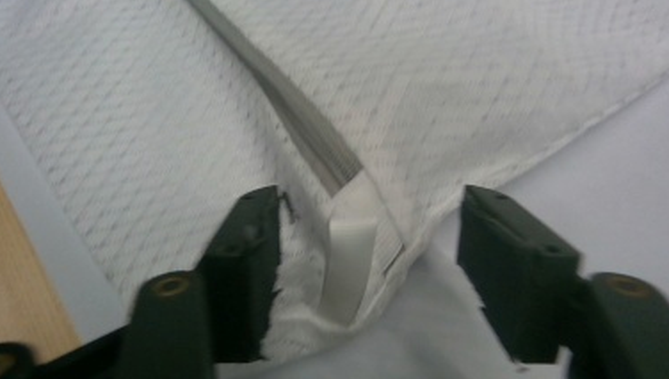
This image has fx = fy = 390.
Which one is deeper in the image, pixel (621, 141) or pixel (301, 363)? Answer in a sentence.
Pixel (621, 141) is the farther one.
What is the direct line distance between pixel (324, 38) and pixel (406, 346)? Tell me briefly.
Around 0.116 metres.
How far is pixel (324, 38) from where the picture was taken? Answer in a sentence.
I'd estimate 0.152 metres.
distance camera pixel (406, 346)
Tell me briefly.
Approximately 0.119 metres.
distance camera pixel (644, 130)
Tell me briefly.
About 0.144 metres.
Estimate, in the real 3D scene, the distance from pixel (548, 180) to pixel (301, 363). Answer in a sentence.
It comes to 0.100 metres.
Could you tell me how far apart pixel (399, 182) and pixel (644, 130) really are? Answer in a sentence.
I'd say 0.102 metres.
What depth does the camera see pixel (548, 180) at? Answer in a sentence.
The depth is 0.131 metres.
